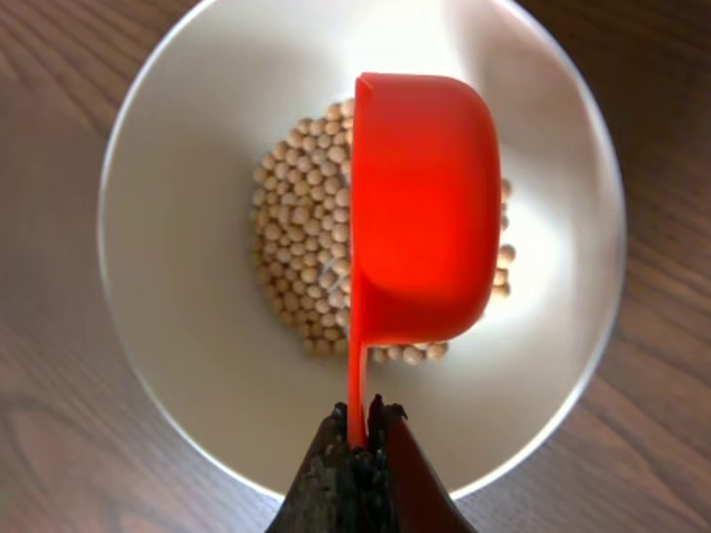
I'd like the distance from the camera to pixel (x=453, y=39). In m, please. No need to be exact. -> 0.15 m.
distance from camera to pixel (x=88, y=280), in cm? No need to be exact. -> 32 cm.
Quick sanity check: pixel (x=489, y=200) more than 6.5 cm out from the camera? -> Yes.
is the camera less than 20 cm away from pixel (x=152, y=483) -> No.
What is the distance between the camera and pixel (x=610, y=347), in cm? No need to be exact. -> 22 cm.
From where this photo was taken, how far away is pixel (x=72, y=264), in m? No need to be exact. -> 0.32 m.
